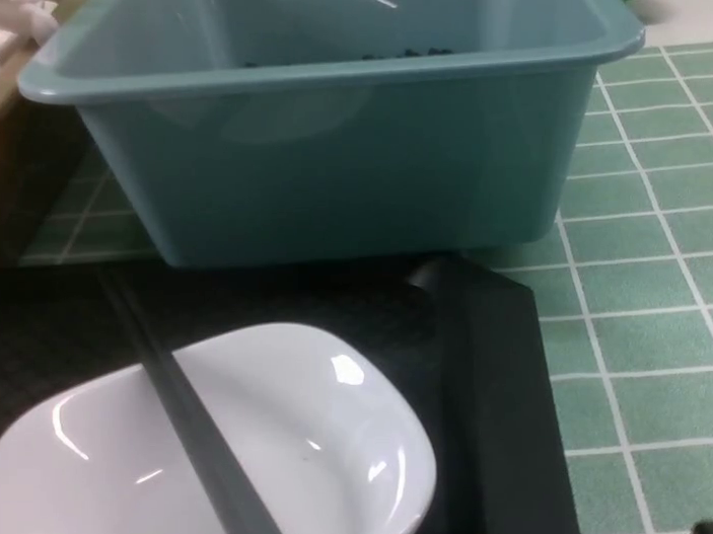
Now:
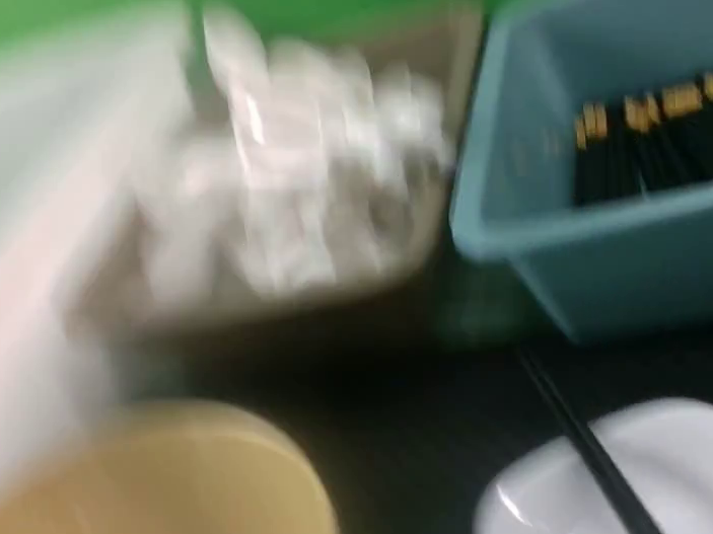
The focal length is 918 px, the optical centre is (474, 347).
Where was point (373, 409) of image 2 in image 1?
out of view
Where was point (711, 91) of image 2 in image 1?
hidden
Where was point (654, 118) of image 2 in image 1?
hidden
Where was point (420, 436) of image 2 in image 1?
out of view
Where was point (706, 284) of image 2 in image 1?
[330, 215]
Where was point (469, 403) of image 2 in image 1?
[25, 336]
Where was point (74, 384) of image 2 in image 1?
out of view
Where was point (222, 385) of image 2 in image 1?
out of view
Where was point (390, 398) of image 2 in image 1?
out of view
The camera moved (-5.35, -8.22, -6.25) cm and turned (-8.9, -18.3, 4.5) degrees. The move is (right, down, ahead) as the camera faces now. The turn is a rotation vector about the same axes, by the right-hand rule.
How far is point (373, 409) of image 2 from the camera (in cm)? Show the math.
Same point in image 1: out of view, so can't triangulate
Depth: about 47.1 cm
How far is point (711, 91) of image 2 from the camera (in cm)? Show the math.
Same point in image 1: hidden, so can't triangulate
Depth: about 56.5 cm
